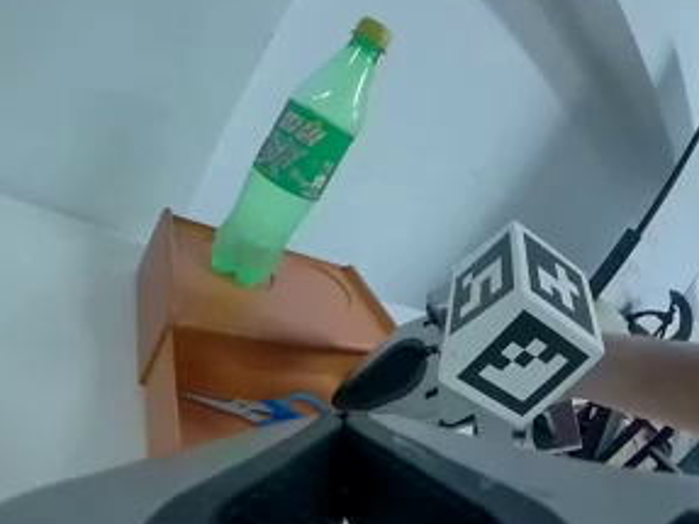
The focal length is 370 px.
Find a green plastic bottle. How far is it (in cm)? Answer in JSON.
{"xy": [305, 149], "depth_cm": 26.5}
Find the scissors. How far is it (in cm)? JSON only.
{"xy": [256, 410], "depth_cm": 27.6}
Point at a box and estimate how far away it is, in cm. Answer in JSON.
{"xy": [213, 337], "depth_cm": 25.6}
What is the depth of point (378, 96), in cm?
62.6
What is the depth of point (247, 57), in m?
0.349
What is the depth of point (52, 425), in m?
0.181
